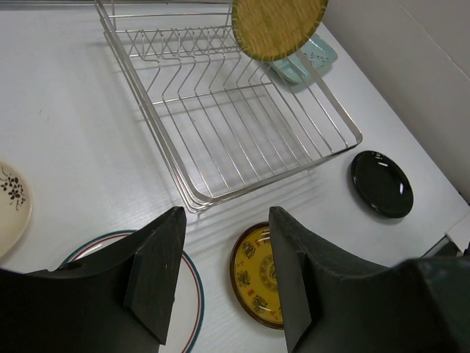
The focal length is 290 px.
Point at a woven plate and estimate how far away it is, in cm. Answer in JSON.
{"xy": [272, 29], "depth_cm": 46.5}
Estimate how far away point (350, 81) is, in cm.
73.1
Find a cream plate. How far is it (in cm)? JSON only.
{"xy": [15, 195], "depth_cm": 35.1}
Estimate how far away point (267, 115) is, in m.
0.571
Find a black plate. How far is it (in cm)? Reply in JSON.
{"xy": [380, 183], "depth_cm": 58.1}
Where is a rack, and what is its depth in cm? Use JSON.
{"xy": [233, 130], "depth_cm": 52.4}
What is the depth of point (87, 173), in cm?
39.8
